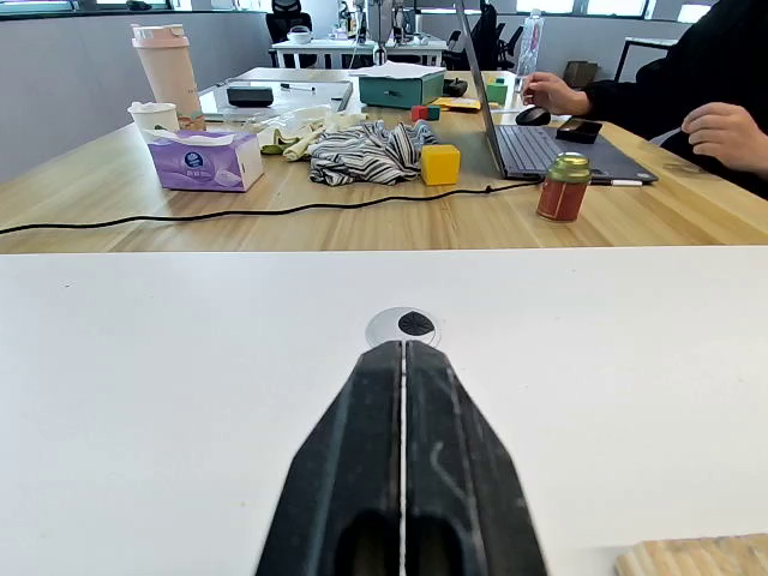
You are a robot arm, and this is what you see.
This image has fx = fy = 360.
Please say whether the tissue box seen at (193,161) is too wide for gripper fingers that open to 20 cm.
=> No.
The tissue box seen at (193,161) is fixed in place; which horizontal direction should the laptop be shifted to reach it?
=> Left.
